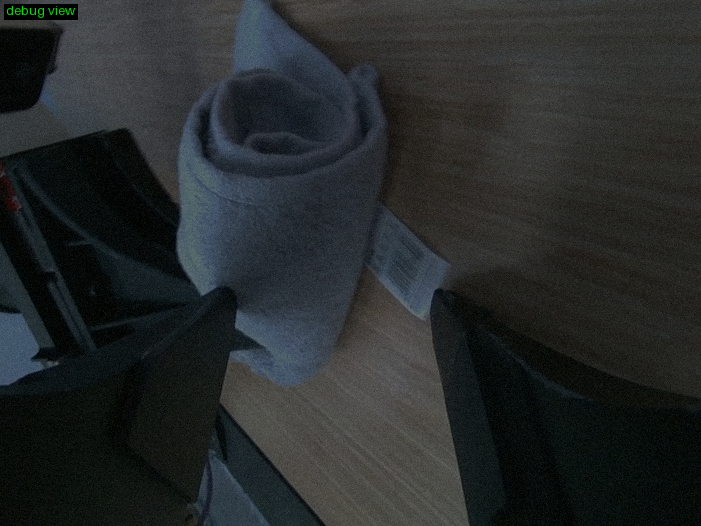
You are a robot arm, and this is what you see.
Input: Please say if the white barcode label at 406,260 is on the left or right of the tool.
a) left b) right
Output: b)
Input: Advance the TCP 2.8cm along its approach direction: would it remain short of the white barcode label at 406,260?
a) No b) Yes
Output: a)
